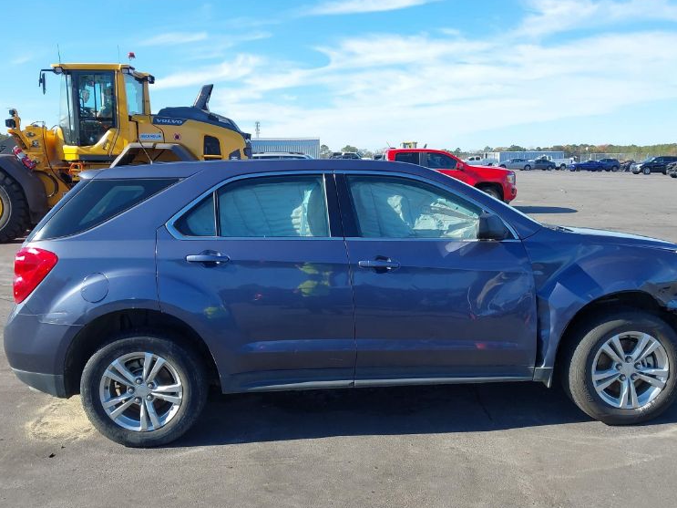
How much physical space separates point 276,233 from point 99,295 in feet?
3.77

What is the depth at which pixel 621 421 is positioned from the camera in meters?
4.06

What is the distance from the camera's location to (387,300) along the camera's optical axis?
3.83 meters

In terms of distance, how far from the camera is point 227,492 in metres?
3.37

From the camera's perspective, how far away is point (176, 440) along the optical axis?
395 cm

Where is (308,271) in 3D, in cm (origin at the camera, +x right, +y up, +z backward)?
(-19, -11, -381)

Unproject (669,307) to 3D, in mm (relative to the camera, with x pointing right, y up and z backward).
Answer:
(2232, -363, -4042)

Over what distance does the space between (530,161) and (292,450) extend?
7291cm

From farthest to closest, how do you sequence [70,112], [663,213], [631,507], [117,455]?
[663,213]
[70,112]
[117,455]
[631,507]

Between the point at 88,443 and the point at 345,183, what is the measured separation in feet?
7.88

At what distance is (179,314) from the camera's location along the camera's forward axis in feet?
12.3

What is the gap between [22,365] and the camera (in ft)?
12.8

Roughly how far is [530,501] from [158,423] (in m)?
2.29

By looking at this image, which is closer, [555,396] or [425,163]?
[555,396]

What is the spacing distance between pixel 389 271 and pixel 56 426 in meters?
2.56

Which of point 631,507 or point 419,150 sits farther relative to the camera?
point 419,150

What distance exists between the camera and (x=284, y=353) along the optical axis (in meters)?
3.84

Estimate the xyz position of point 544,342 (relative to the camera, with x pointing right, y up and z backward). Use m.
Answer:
(1.36, -0.58, -3.97)

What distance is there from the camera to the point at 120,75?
12.2 meters

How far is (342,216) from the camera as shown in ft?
13.1

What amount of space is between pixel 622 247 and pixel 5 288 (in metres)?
7.80

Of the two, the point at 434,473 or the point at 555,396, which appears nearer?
the point at 434,473

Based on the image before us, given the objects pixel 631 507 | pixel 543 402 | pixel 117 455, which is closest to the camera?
pixel 631 507
